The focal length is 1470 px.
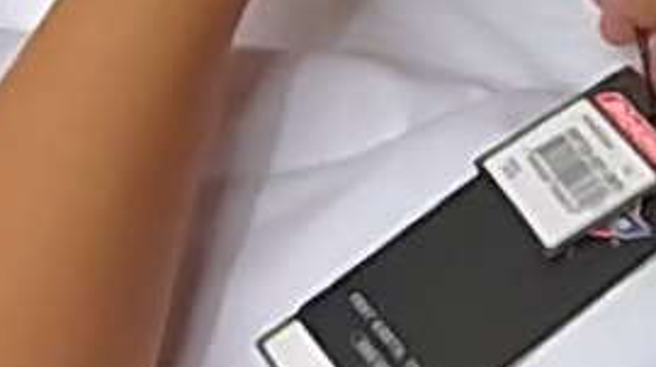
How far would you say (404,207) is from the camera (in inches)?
15.27

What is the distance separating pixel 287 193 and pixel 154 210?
53 mm

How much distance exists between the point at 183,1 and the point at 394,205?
8.1 cm

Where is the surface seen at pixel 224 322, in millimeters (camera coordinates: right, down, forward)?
(-27, 36, 386)

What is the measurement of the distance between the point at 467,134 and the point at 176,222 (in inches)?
3.31

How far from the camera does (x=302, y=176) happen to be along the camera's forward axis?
40.2 centimetres

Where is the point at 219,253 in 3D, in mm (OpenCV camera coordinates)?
(-29, 19, 397)

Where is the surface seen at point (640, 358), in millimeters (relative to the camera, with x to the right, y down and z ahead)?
(74, 42, 351)

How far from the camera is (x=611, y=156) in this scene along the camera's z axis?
1.230 ft

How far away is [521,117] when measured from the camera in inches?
15.54

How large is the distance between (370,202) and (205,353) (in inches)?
2.30

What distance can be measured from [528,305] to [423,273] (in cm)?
2.9

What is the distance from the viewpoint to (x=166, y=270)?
364mm

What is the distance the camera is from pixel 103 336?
0.350m

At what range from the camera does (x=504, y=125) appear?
1.294ft

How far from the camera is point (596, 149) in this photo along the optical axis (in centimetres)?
37.7

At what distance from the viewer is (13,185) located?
34.1 centimetres

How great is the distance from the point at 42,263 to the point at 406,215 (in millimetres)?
99
